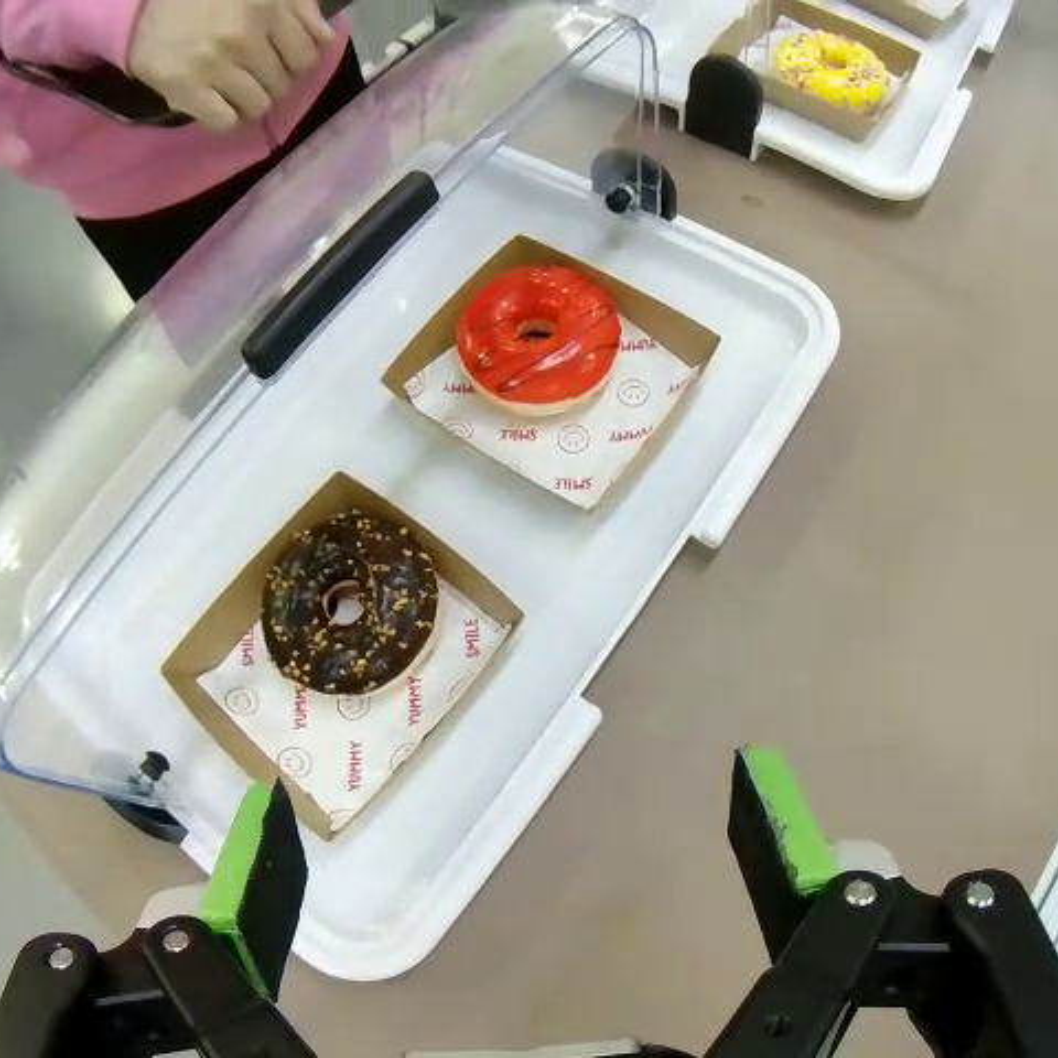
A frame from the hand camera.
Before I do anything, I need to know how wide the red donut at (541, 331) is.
9.1 cm
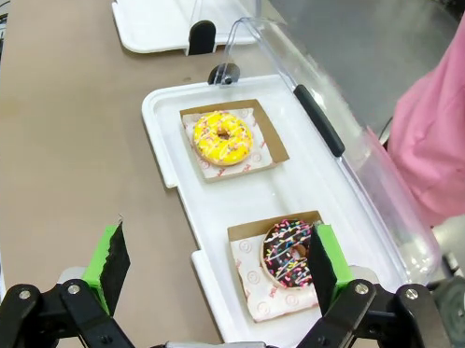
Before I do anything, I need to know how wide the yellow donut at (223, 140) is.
9.3 cm
